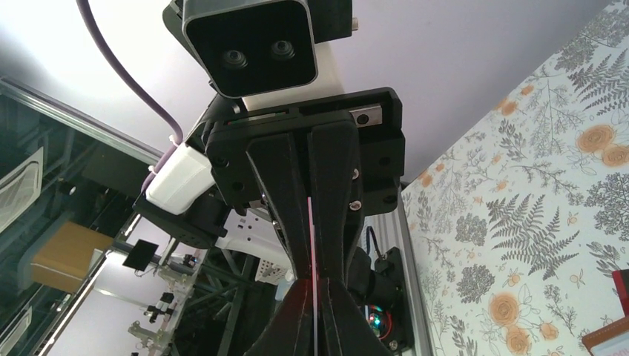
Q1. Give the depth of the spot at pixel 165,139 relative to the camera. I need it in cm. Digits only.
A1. 78.5

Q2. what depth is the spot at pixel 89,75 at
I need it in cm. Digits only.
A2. 68.7

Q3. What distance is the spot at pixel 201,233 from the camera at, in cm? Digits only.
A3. 45.1

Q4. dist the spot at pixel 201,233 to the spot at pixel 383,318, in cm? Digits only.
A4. 33.8

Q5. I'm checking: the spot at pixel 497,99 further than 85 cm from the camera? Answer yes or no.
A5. no

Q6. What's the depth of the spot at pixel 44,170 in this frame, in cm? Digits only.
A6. 361.3

